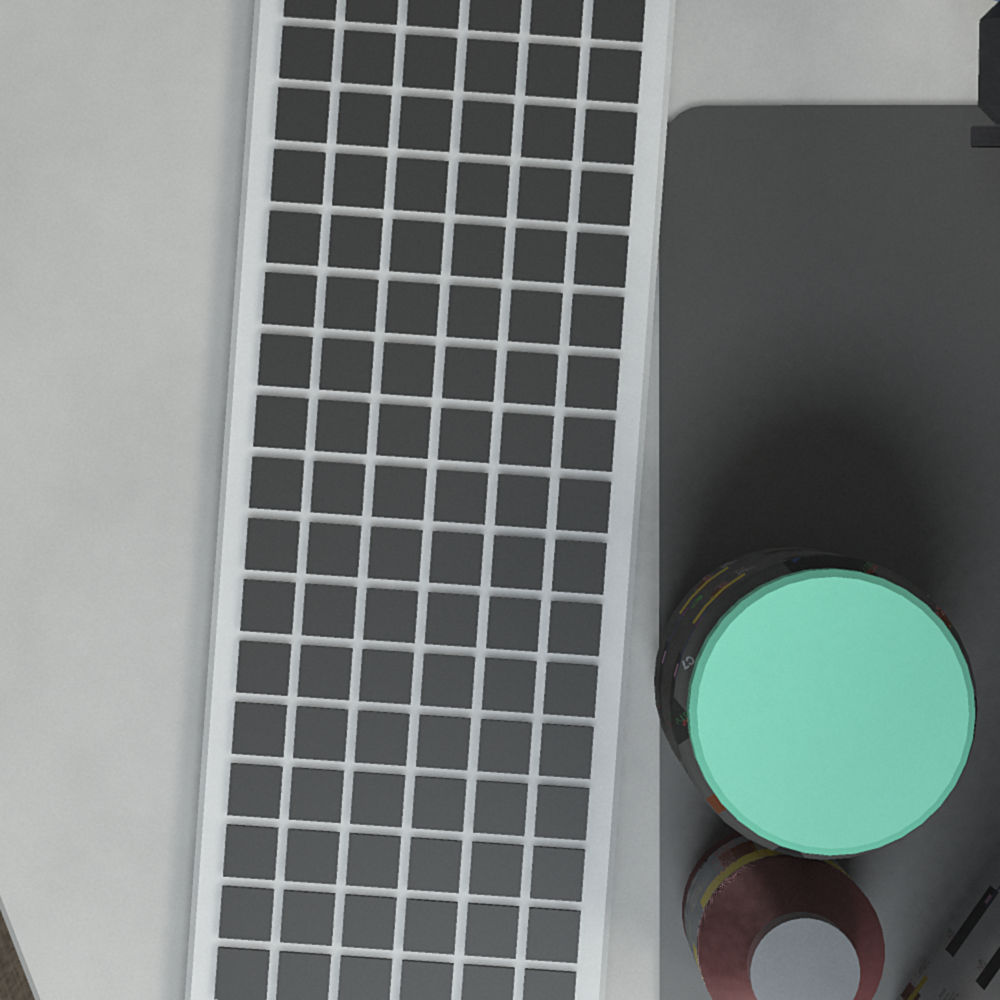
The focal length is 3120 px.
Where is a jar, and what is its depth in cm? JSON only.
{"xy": [816, 701], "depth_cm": 84.3}
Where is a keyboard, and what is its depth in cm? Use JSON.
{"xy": [430, 499], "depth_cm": 96.4}
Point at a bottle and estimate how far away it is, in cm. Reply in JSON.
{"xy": [780, 926], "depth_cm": 85.2}
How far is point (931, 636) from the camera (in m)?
0.843
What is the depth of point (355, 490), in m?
0.961
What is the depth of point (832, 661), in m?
0.843
